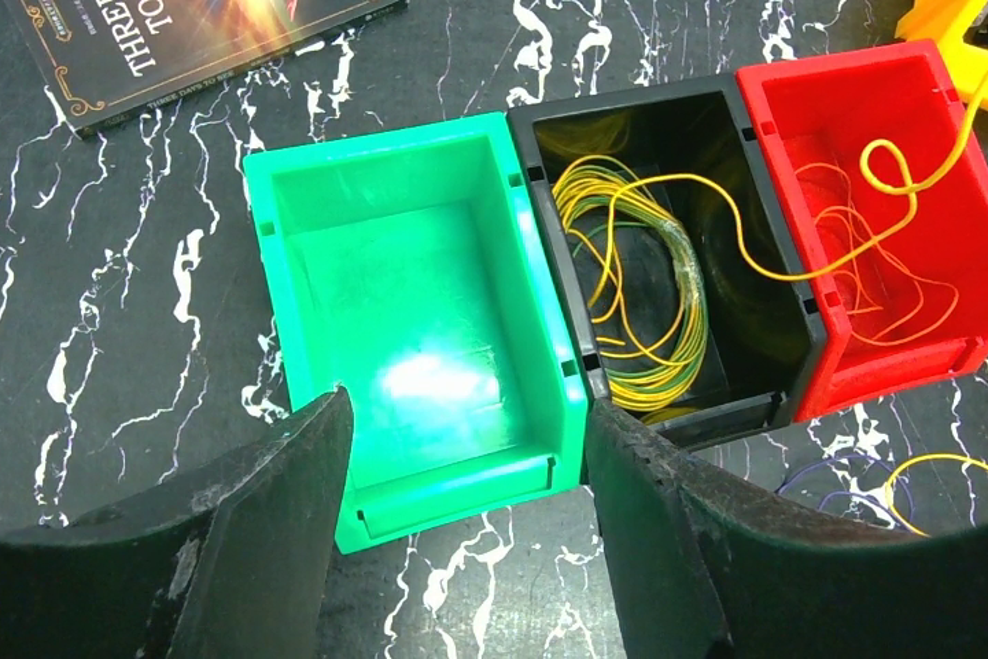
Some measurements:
(1) If I pad the canvas so the book near <131, 54> ends up centred, which side needs no padding, right or left?
Solution: right
(2) If something struck the red bin near <829, 102> on its left as seen in the photo, would the red bin near <829, 102> move toward the middle or the edge of the frame?
Solution: the edge
